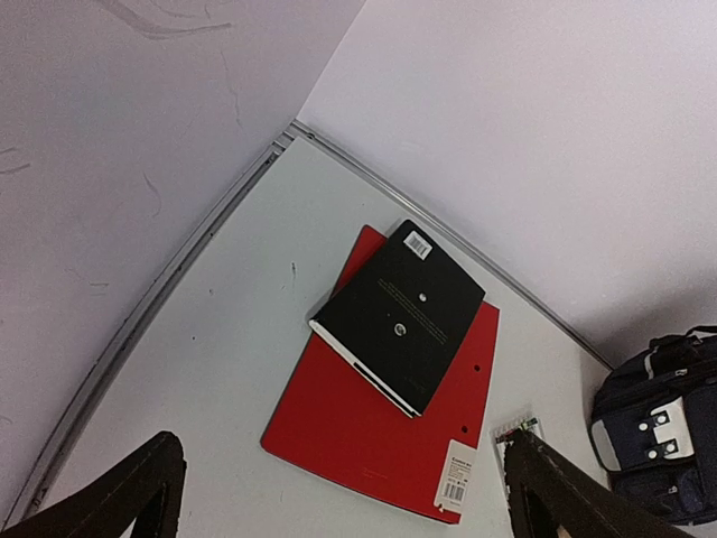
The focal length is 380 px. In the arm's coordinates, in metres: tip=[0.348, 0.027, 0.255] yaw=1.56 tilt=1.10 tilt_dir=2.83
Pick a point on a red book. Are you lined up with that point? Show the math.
Red book: at (334, 426)
Spot straight below the gripper: (200, 463)
Offset right in the image ≈ 0.122 m
Offset up in the image ≈ 0.049 m
Image right, in the arm's axes = (cos(yaw), sin(yaw)) = (cos(1.56), sin(1.56)) = (0.011, 1.000)
Image up, in the arm's axes = (-sin(yaw), cos(yaw)) = (-1.000, 0.011)
Move = offset right · image right + offset up · image up = 0.122 · (0.011, 1.000) + 0.049 · (-1.000, 0.011) = (-0.048, 0.123) m
New position = tip + move = (0.348, 0.027) + (-0.048, 0.123) = (0.300, 0.150) m
Distance to move = √((-0.048)² + 0.123²) = 0.132 m
Lined up (within 0.02 m)? 0.132 ≥ 0.02, so no
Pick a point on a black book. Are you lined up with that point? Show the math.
Black book: at (399, 319)
Spot straight below the gripper: (200, 463)
Offset right in the image ≈ 0.190 m
Offset up in the image ≈ 0.170 m
Image right, in the arm's axes = (cos(yaw), sin(yaw)) = (cos(1.56), sin(1.56)) = (0.011, 1.000)
Image up, in the arm's axes = (-sin(yaw), cos(yaw)) = (-1.000, 0.011)
Move = offset right · image right + offset up · image up = 0.190 · (0.011, 1.000) + 0.170 · (-1.000, 0.011) = (-0.168, 0.192) m
New position = tip + move = (0.348, 0.027) + (-0.168, 0.192) = (0.180, 0.219) m
Distance to move = √((-0.168)² + 0.192²) = 0.255 m
Lined up (within 0.02 m)? 0.255 ≥ 0.02, so no
